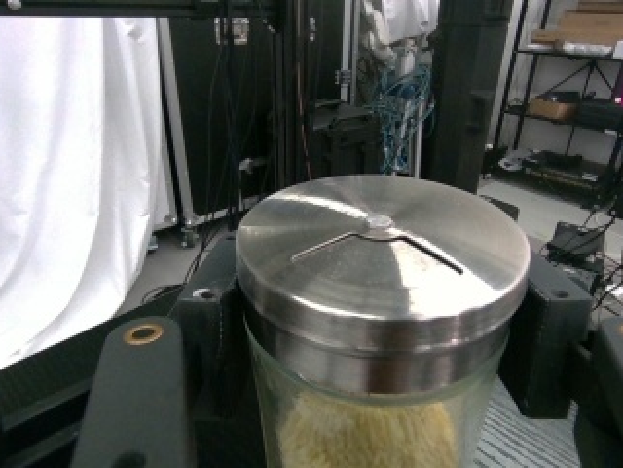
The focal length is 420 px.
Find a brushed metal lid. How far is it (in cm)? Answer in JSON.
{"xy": [384, 258], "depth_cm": 7.4}
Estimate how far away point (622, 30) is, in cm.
221.0
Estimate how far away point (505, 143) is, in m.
3.053
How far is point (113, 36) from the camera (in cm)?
139.9
